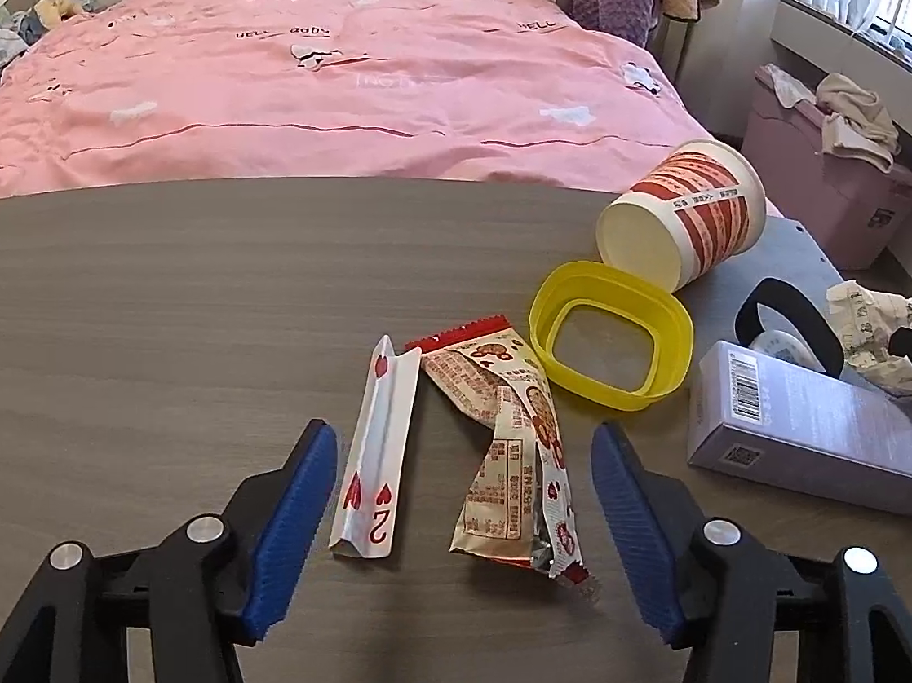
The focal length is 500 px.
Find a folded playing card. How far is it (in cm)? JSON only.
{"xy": [378, 462], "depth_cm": 16.4}
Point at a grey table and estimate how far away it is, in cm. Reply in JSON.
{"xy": [135, 332], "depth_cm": 20.0}
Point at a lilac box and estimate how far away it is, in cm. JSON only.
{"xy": [821, 438], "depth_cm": 15.6}
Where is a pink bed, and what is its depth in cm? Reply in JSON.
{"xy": [315, 87], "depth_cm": 60.4}
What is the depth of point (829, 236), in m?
1.284
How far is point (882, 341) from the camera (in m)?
0.182
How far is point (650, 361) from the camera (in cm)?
21.9
